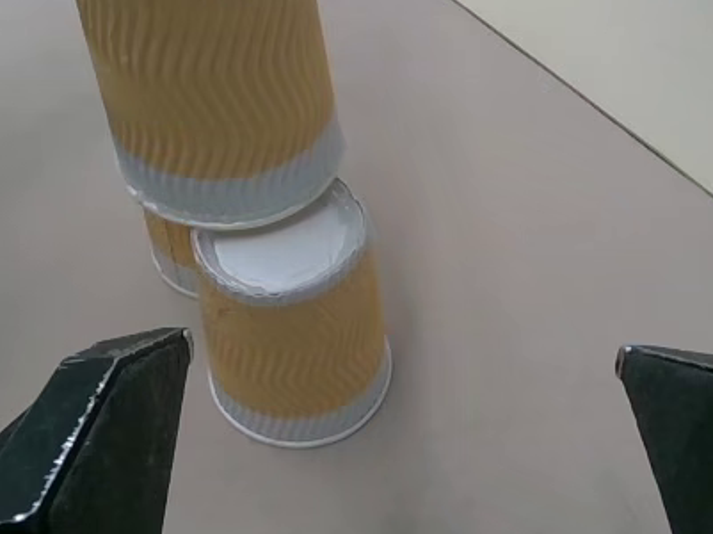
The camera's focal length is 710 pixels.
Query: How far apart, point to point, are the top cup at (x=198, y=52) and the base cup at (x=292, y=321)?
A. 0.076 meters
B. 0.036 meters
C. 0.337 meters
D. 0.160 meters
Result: A.
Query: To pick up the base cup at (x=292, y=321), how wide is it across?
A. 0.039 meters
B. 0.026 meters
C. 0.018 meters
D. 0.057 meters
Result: D.
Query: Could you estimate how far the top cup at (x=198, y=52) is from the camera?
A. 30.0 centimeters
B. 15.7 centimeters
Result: B.
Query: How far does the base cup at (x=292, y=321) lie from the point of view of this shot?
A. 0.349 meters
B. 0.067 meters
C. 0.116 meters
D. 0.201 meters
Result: D.
